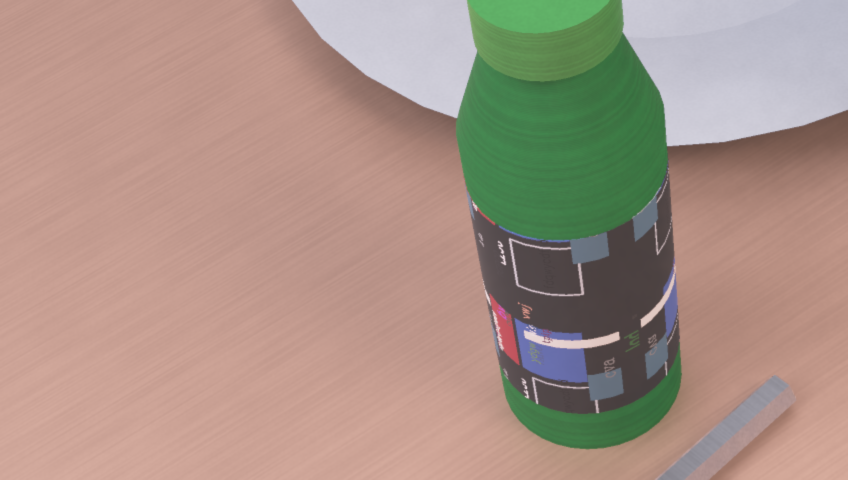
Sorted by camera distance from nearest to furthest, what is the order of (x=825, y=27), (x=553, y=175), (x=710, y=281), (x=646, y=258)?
1. (x=553, y=175)
2. (x=646, y=258)
3. (x=710, y=281)
4. (x=825, y=27)

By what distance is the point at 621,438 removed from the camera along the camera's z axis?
18.10 inches

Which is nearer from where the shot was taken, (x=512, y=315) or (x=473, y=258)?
(x=512, y=315)

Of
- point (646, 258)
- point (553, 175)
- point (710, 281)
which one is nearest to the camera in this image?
point (553, 175)

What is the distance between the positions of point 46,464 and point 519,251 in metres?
0.144

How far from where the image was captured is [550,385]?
445 millimetres

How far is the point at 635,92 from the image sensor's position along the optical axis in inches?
15.35

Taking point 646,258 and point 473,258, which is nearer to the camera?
point 646,258

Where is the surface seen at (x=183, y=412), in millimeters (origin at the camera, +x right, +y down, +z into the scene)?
(-60, 43, 486)

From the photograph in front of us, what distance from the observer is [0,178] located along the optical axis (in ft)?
1.792

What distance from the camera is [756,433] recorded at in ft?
1.486

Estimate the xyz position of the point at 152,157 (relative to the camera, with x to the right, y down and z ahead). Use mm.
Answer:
(-76, -23, 543)

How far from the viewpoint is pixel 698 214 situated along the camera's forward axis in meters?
0.503

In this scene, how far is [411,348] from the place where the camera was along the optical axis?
1.602 ft

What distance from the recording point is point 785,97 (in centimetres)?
50.7

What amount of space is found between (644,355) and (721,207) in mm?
77

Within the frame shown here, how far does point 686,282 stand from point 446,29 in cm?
10.7

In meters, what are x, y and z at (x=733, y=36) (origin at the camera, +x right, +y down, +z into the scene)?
(0.085, -0.056, 0.533)

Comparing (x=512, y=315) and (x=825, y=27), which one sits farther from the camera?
(x=825, y=27)

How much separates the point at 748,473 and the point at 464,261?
9.6 cm

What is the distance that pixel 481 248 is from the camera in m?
0.424

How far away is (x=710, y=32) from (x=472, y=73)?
160 millimetres

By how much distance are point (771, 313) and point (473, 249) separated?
0.079 m
